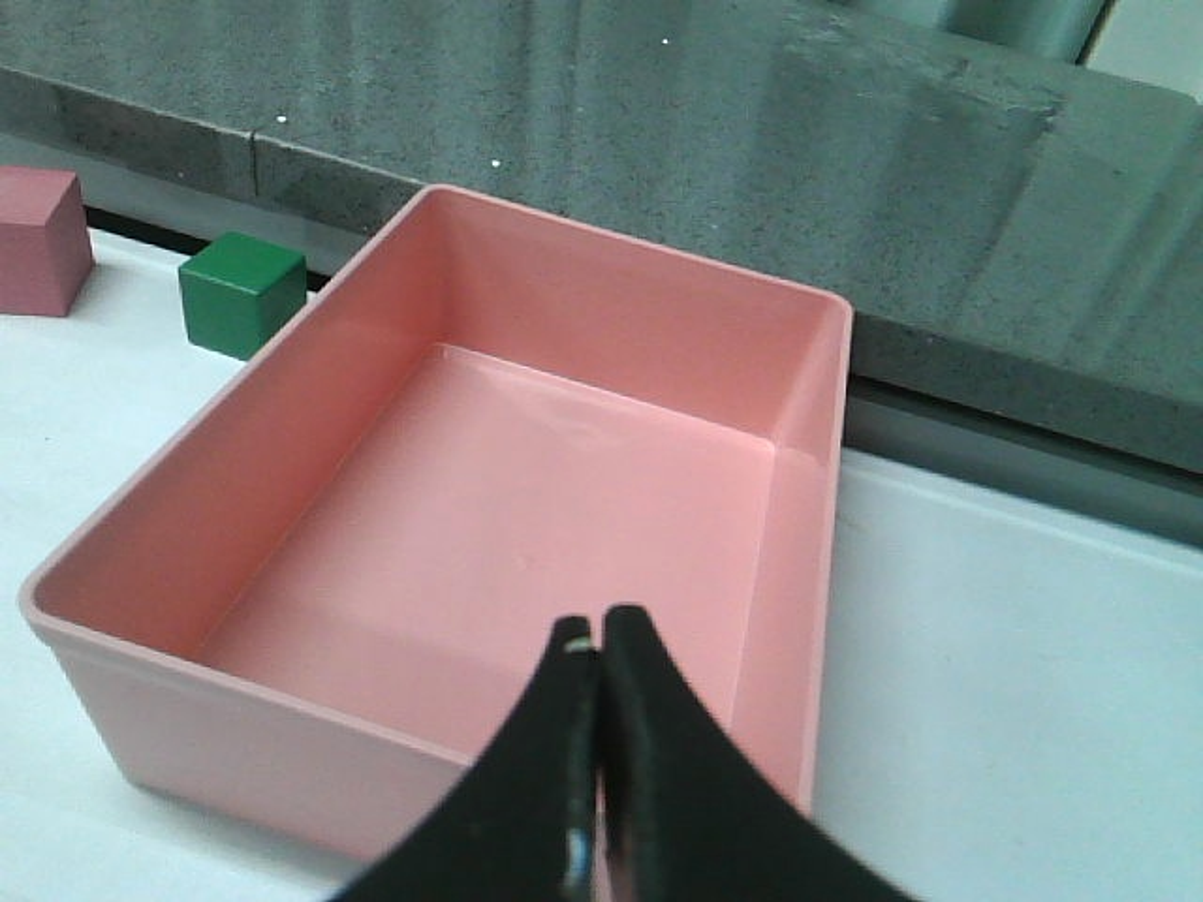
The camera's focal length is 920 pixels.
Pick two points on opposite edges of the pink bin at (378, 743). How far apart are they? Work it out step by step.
Actual span ~ 24.9 cm
Edge pixels: (110, 500), (830, 559)
Span in the image = sqrt((830 - 110)**2 + (559 - 500)**2) = 722 px
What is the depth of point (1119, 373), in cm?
49.9
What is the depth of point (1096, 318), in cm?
54.5
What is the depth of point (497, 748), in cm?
8.2
